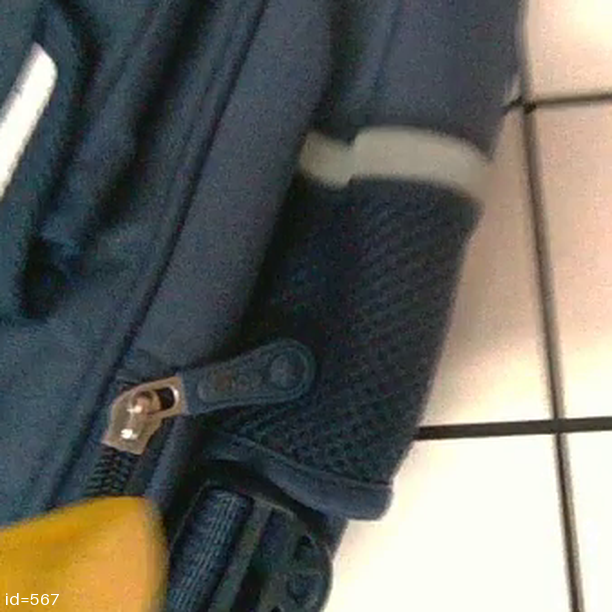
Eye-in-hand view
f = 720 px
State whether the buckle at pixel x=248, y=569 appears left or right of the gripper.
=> left
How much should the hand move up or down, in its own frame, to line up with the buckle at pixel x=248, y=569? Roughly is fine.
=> down: 5 cm
